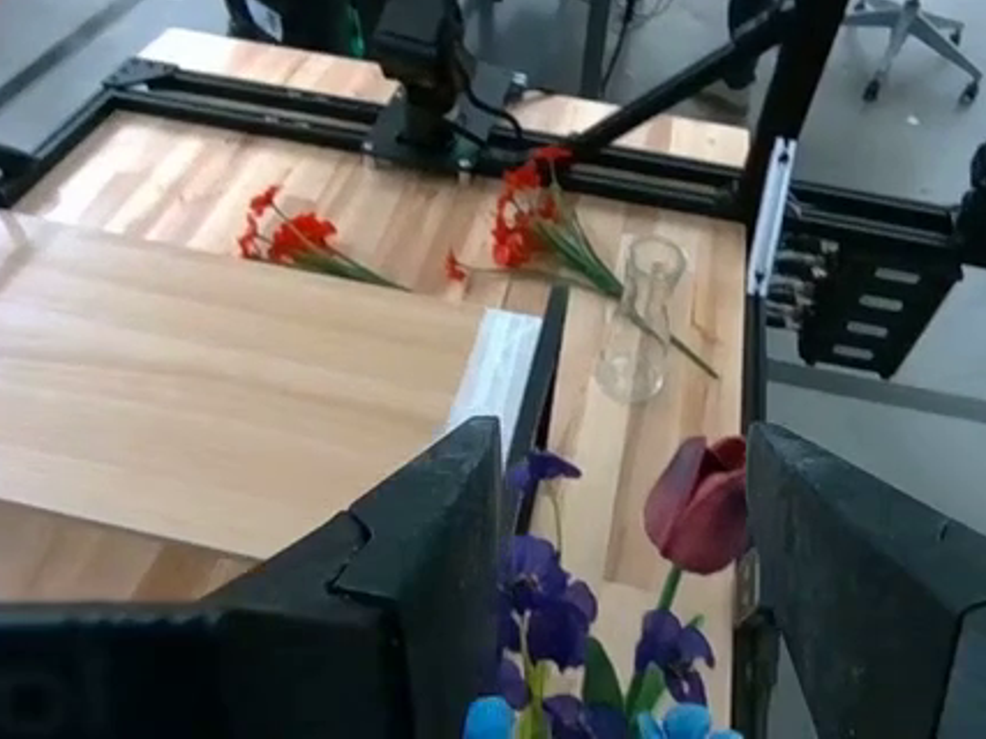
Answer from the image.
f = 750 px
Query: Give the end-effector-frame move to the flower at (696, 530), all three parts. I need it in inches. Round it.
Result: 1 in to the right, 3 in down, 4 in forward
